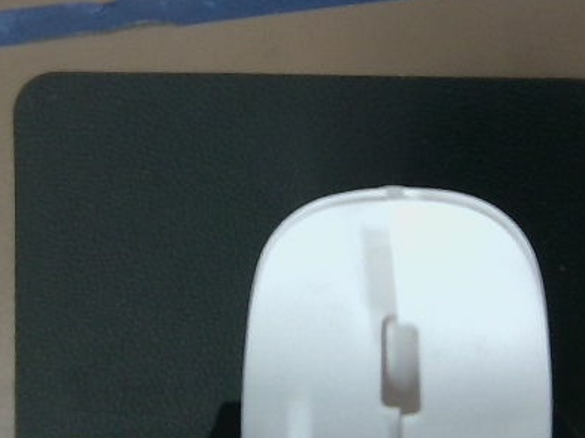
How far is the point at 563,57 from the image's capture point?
7.35 inches

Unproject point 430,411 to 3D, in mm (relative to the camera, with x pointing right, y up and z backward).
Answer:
(27, -37, -135)

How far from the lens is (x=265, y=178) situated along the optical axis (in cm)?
19.3

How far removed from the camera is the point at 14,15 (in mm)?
194

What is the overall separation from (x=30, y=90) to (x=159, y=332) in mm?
76

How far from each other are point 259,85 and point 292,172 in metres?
0.026

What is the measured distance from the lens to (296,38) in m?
0.190

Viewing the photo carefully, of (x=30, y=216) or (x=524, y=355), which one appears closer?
(x=524, y=355)

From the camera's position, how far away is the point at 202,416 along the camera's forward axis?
198 millimetres

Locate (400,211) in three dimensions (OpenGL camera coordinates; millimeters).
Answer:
(21, 1, -135)

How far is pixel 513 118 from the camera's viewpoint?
188mm

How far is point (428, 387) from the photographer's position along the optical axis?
135 millimetres

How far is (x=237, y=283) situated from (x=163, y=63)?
0.210ft

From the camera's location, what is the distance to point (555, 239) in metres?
0.189

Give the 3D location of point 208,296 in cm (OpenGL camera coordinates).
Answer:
(-2.3, -2.1, -19.5)

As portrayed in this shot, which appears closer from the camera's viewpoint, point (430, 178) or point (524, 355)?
point (524, 355)

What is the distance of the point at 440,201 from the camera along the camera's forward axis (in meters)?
0.135

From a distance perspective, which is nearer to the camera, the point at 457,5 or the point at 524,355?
the point at 524,355

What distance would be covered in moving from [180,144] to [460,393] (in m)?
0.102

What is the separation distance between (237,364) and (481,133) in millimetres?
93

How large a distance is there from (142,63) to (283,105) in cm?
4.0
